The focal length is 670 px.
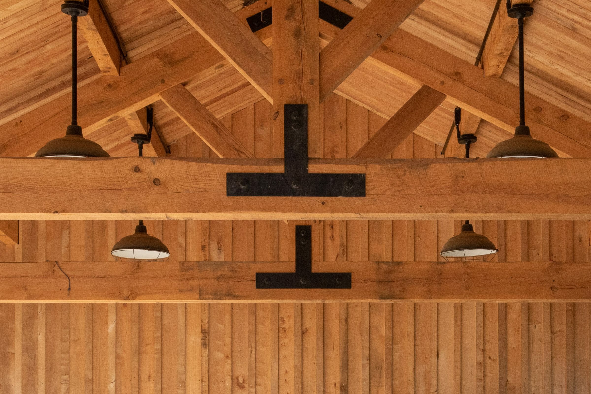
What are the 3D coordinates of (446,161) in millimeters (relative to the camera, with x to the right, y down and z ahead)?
(713, -167, 3180)

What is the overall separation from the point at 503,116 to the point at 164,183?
8.90ft

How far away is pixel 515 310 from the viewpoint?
7.36m

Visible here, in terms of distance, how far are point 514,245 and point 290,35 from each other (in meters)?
4.91

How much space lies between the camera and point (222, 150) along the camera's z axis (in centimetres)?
546

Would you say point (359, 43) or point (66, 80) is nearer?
point (359, 43)

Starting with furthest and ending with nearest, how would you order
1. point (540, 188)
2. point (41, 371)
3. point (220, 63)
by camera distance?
point (41, 371) → point (220, 63) → point (540, 188)

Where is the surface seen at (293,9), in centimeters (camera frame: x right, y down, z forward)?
(-1, -95, 339)

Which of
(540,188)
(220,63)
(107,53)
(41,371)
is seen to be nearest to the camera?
(540,188)

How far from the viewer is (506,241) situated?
24.4ft

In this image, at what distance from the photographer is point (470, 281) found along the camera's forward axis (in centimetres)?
584

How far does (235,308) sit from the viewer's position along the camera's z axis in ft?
24.2

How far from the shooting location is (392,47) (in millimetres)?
5086

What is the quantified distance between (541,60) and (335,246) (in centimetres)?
343

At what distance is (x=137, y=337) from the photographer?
7.32m

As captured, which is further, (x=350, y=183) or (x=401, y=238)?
(x=401, y=238)

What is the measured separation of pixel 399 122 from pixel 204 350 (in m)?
3.51

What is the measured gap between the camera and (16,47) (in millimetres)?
4414

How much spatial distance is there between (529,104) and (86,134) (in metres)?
3.19

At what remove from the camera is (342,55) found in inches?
136

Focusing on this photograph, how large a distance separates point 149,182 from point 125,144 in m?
4.08

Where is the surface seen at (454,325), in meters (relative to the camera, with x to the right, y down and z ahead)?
(1.75, 1.42, 7.38)

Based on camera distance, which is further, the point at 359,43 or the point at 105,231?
the point at 105,231
